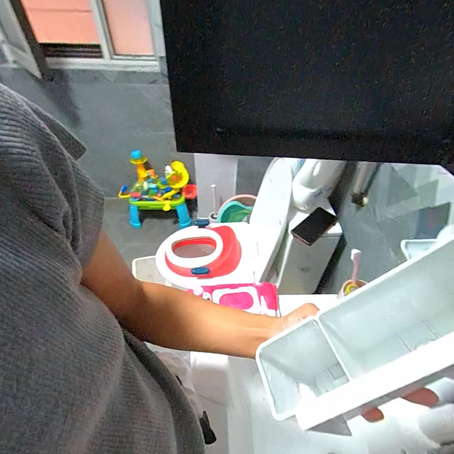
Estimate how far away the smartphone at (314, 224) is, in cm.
82.0
